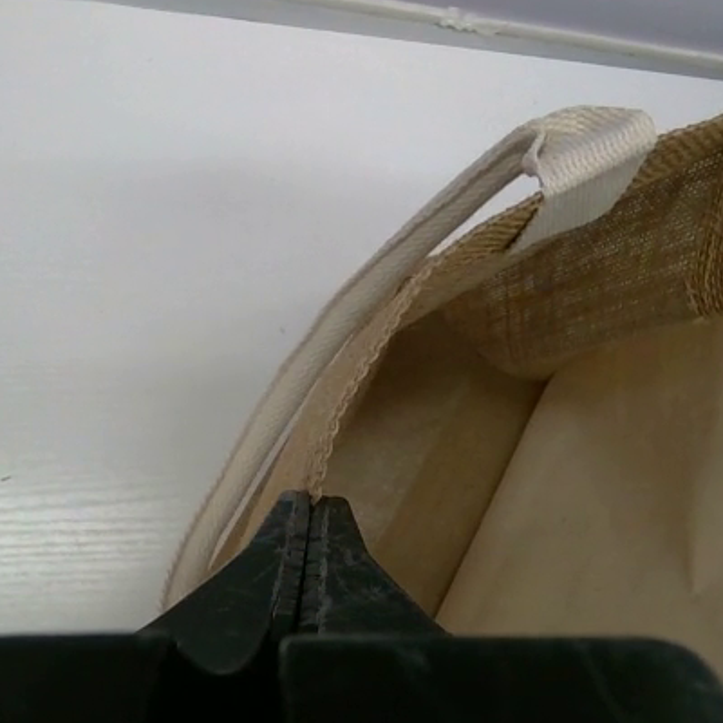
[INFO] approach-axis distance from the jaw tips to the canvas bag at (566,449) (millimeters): 115
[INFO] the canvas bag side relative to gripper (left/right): right
